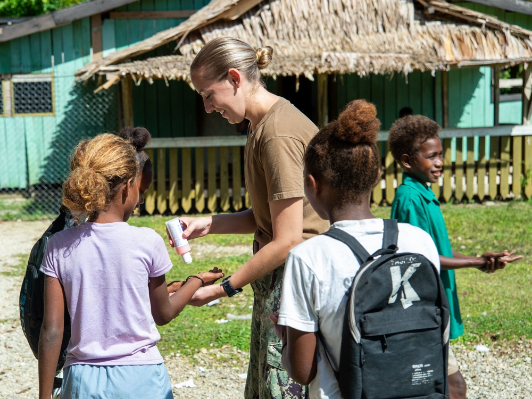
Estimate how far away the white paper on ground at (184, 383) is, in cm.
423.8
